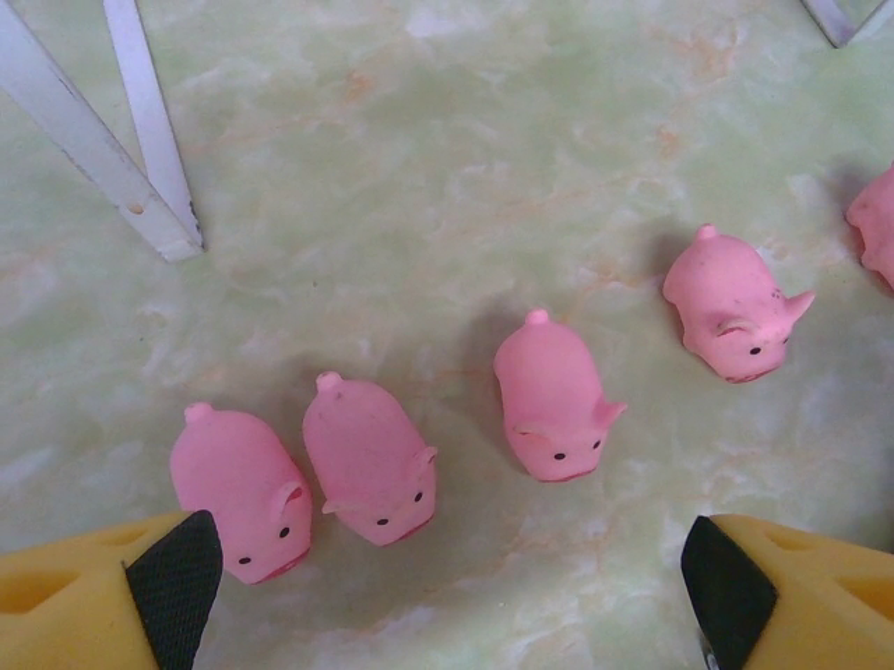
[request] Which half, bottom or top, does the pink pig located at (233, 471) occupy after the frame is given a three-quarter turn clockwise?
[reply] bottom
[request] As the wrist camera sees it, which direction, right or left, brings the gripper toward contact with the pink pig?
[reply] left
